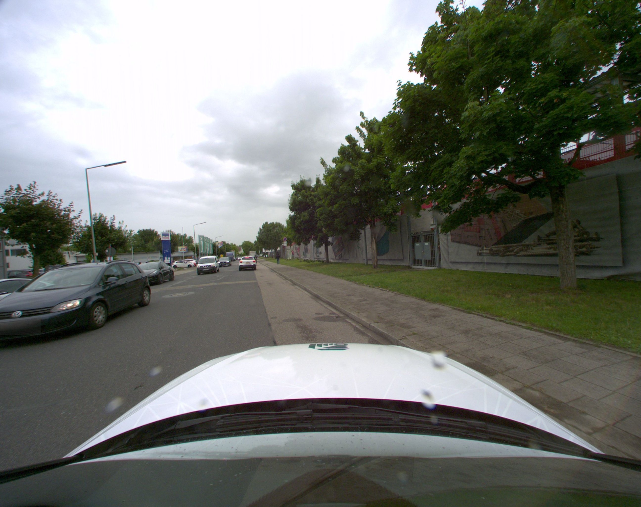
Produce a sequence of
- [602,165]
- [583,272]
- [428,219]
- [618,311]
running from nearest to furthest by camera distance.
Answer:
[618,311] < [602,165] < [583,272] < [428,219]

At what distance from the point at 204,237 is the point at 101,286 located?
56.9 metres

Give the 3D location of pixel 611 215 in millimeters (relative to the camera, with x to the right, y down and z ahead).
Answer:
(8033, -999, 6714)

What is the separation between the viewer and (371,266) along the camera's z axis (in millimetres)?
17613

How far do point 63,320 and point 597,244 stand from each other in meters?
13.8

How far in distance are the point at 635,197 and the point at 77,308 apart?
13.9m

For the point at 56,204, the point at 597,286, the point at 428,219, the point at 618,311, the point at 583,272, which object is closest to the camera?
the point at 618,311

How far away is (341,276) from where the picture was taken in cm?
1301

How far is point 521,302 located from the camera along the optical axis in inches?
210

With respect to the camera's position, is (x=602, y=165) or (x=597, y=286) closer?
(x=597, y=286)

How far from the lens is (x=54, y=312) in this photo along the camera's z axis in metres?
5.14

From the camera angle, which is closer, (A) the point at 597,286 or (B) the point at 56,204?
(A) the point at 597,286

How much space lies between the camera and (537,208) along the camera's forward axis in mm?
8435

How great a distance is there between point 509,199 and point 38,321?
1295 cm

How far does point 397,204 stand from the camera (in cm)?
1443

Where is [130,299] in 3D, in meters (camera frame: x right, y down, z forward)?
(-5.66, 1.36, 6.98)

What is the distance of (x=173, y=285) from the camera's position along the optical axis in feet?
49.2

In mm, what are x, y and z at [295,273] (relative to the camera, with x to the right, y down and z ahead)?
(-2197, 1575, 17932)

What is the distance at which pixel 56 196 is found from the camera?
15.6 metres

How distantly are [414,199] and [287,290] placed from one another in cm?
641

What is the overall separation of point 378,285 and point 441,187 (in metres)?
3.97

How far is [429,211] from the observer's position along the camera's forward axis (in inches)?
328
